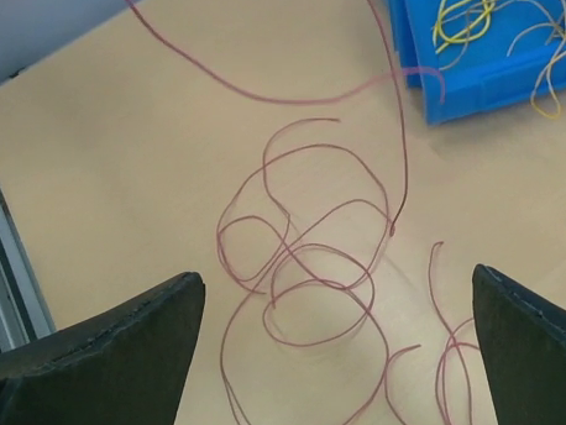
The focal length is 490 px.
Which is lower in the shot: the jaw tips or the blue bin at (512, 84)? the jaw tips
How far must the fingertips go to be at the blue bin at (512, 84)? 25.4 cm
